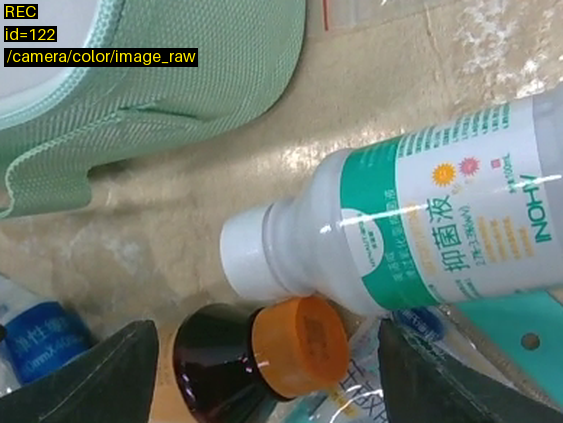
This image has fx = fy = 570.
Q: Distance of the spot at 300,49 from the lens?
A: About 7 inches.
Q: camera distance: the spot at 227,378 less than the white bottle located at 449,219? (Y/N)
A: N.
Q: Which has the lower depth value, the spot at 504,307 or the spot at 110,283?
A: The spot at 504,307.
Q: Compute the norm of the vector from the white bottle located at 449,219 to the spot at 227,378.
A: About 3 inches.
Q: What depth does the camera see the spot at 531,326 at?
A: About 6 inches.
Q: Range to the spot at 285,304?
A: About 6 inches.
